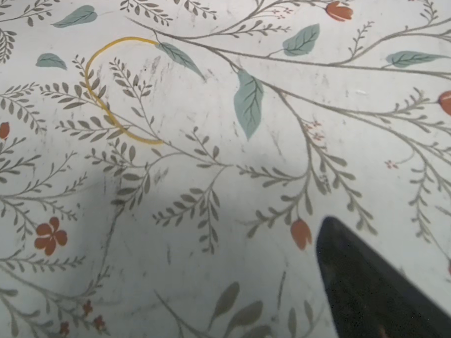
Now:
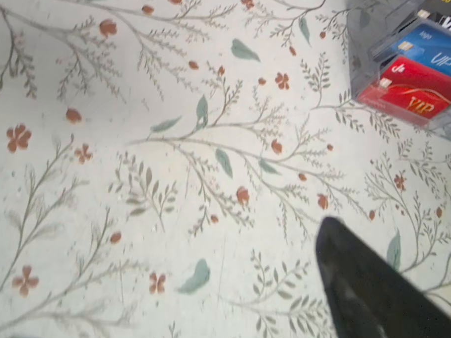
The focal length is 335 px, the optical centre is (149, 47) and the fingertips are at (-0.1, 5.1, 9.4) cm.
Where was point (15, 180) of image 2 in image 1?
out of view
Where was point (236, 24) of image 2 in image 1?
out of view
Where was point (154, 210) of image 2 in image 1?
out of view
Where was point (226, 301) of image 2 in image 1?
out of view
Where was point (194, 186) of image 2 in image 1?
out of view
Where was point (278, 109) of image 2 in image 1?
out of view
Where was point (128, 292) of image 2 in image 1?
out of view
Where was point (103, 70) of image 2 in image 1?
out of view
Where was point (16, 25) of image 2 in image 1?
[303, 109]
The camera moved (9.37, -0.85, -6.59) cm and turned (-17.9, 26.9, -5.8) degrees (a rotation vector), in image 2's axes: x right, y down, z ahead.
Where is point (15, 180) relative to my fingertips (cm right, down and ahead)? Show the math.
In image 1: out of view, so can't triangulate
Depth by eye ≈ 21.8 cm
Right of the camera ≈ -8.7 cm
Down from the camera ≈ 8.1 cm
Offset = (right, down, depth) - fingertips = (-8.7, 8.1, 21.8) - (-0.1, 5.1, 9.4) = (-8.6, 3.0, 12.4) cm
Is that point where the fingertips would close? no
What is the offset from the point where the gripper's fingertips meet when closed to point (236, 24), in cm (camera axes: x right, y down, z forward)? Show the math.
In image 1: out of view, so can't triangulate
Depth by eye ≈ 32.7 cm
Right of the camera = (x - centre x) * depth / focal length = (236 - 149) * 32.7 / 335 = 8.5 cm
Down from the camera = (y - centre y) * depth / focal length = (24 - 47) * 32.7 / 335 = -2.2 cm
Offset = (right, down, depth) - fingertips = (8.5, -2.2, 32.7) - (-0.1, 5.1, 9.4) = (8.6, -7.3, 23.3) cm
Is that point where the fingertips would close? no
